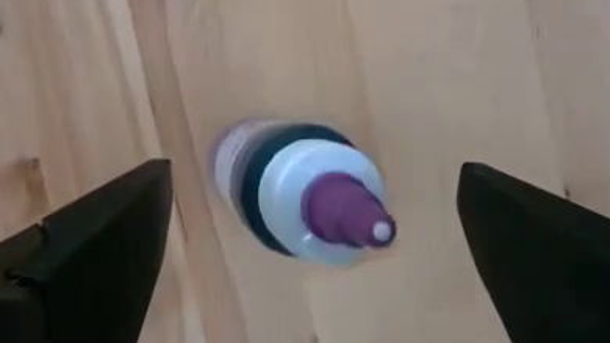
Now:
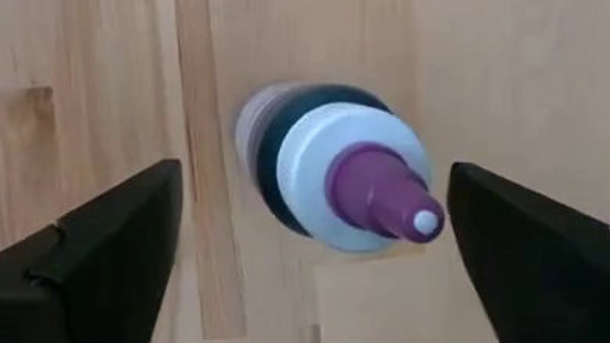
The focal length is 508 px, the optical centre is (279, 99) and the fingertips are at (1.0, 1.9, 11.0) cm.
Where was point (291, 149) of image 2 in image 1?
[269, 183]
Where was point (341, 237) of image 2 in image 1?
[320, 253]
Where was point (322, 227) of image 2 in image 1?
[304, 247]
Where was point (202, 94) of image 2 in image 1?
[179, 143]
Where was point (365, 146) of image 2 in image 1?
[330, 175]
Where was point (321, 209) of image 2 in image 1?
[301, 231]
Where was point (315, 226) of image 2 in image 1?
[297, 247]
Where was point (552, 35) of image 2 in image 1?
[480, 46]
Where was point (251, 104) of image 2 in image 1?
[225, 146]
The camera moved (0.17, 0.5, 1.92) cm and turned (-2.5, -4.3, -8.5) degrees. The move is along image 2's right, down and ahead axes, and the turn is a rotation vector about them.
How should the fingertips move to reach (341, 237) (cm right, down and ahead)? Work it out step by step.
In image 1: (320, 253)
Lens distortion: small
With the camera's turn undone = (320, 253) rotated by (2.5, 4.3, 8.5) degrees = (336, 237)
Disparity in x = 336 − 341 = -5 px, too small to triangulate
Estimated depth ≈ 9.2 cm
Right of the camera = (x − centre x) × depth ÷ focal length = (341 − 279) × 9.2 ÷ 508 = 1.1 cm
Down from the camera = (y − centre y) × depth ÷ focal length = (237 − 99) × 9.2 ÷ 508 = 2.5 cm
From the fingertips = (right, down, depth) − fingertips = (1.1, 2.5, 9.2) − (1.0, 1.9, 11.0) = (0.1, 0.6, -1.8) cm
Between the fingers? yes
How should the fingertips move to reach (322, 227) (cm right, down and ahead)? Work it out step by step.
In image 1: (304, 247)
Lens distortion: small
With the camera's turn undone = (304, 247) rotated by (2.5, 4.3, 8.5) degrees = (321, 229)
Disparity in y = 229 − 227 = 2 px, too small to triangulate
Estimated depth ≈ 9.2 cm
Right of the camera = (x − centre x) × depth ÷ focal length = (322 − 279) × 9.2 ÷ 508 = 0.8 cm
Down from the camera = (y − centre y) × depth ÷ focal length = (227 − 99) × 9.2 ÷ 508 = 2.3 cm
From the fingertips = (right, down, depth) − fingertips = (0.8, 2.3, 9.2) − (1.0, 1.9, 11.0) = (-0.2, 0.4, -1.8) cm
Between the fingers? yes
